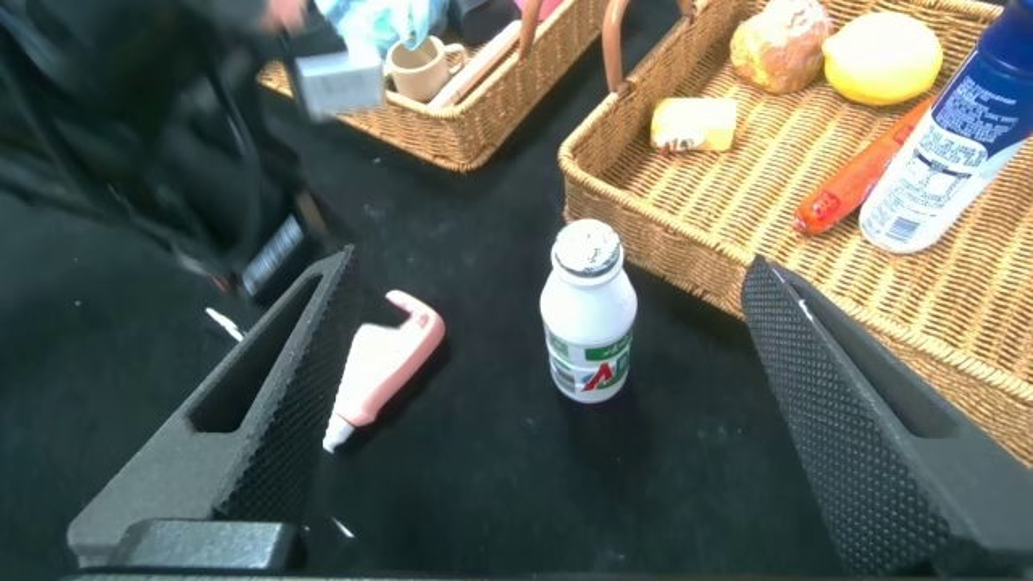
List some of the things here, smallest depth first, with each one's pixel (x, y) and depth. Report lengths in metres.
1. small white bottle: [588, 300]; 0.256 m
2. white and blue bottle: [983, 115]; 0.268 m
3. wicker basket: [959, 310]; 0.341 m
4. orange carrot: [841, 194]; 0.365 m
5. yellow lemon: [877, 58]; 0.400 m
6. yellow and white piece: [699, 123]; 0.421 m
7. wicker basket: [460, 137]; 0.444 m
8. beige cup: [418, 75]; 0.490 m

